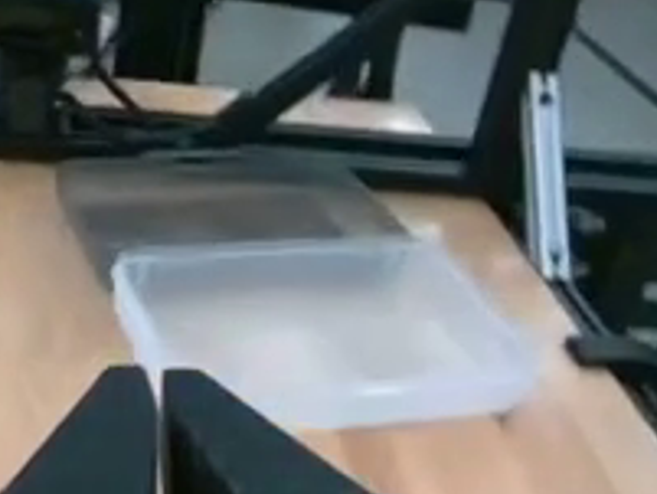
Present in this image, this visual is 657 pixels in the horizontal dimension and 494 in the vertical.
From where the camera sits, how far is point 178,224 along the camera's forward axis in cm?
70.7

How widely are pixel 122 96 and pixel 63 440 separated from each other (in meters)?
0.76

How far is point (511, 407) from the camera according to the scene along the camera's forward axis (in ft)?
2.07

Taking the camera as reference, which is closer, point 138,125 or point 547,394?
point 547,394

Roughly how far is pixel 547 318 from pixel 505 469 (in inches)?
6.52

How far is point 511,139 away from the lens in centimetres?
83.5

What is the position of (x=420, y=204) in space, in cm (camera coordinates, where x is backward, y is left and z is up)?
(-83.7, -6.4, 3.2)

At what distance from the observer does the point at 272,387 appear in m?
0.59

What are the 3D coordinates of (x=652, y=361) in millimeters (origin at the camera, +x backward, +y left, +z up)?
(-697, -186, -68)

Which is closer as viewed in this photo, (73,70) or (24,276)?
(24,276)

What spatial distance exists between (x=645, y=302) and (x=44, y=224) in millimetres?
505

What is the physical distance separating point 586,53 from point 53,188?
3.19m

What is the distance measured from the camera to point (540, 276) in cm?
77.9

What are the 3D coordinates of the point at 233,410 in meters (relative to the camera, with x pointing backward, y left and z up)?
(-0.096, 0.009, -0.015)

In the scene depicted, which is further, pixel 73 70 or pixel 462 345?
pixel 73 70

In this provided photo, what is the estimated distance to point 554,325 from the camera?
28.52 inches

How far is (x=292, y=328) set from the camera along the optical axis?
2.105 ft

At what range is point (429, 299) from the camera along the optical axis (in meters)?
0.69

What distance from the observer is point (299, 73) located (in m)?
0.78

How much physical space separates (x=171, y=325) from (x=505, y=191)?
33.3 centimetres

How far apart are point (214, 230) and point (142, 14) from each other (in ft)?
1.55
